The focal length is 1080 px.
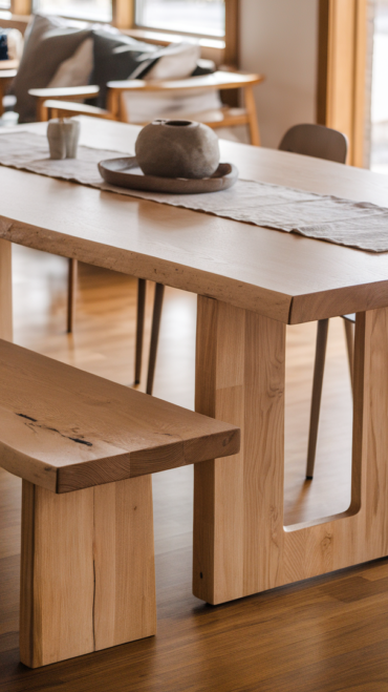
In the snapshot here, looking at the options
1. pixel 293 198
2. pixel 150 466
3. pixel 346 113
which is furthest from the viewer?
pixel 346 113

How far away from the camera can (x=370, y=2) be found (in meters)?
4.82

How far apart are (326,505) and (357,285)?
887 mm

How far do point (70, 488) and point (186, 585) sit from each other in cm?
59

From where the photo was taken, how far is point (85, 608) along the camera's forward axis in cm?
186

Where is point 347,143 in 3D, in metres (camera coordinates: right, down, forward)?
(0.43, -0.57, 3.03)

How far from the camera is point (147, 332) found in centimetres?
388

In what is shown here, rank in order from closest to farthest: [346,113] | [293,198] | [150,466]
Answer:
[150,466]
[293,198]
[346,113]

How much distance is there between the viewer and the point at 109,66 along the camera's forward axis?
5.47 metres

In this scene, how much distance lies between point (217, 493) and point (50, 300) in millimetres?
2353

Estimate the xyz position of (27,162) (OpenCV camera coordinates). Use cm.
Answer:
(-43, -48, 279)

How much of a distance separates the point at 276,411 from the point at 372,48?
10.7 ft

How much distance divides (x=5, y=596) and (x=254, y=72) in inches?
150

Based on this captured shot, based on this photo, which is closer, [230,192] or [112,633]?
[112,633]

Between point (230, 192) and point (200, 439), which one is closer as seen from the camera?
point (200, 439)

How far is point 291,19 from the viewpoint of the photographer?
5037mm

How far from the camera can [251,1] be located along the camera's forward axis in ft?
17.3

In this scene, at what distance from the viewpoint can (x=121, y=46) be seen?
5481 millimetres

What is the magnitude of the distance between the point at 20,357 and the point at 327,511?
31.0 inches

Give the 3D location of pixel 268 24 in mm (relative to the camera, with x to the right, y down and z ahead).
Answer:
(363, -1553, 5182)

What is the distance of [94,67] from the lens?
5609mm

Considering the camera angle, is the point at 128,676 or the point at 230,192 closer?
the point at 128,676

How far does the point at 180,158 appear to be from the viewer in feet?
8.07
